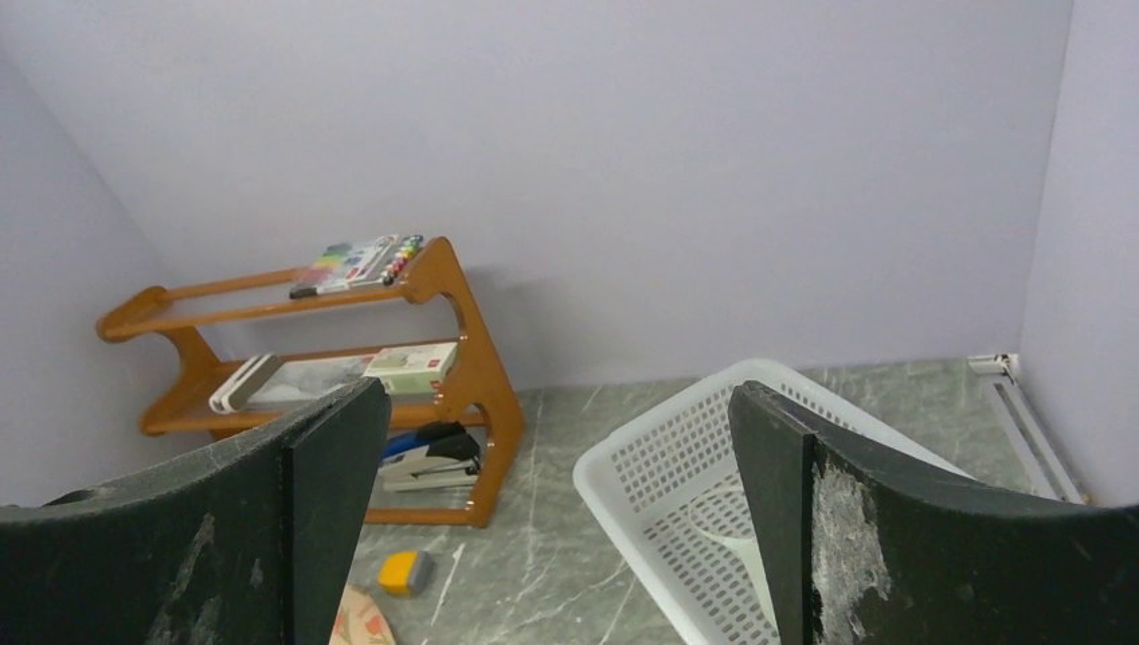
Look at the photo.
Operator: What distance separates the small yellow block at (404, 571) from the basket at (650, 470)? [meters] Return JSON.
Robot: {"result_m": 0.297}
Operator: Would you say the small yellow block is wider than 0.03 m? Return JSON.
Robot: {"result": true}
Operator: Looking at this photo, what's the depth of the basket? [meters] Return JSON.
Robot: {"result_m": 0.630}
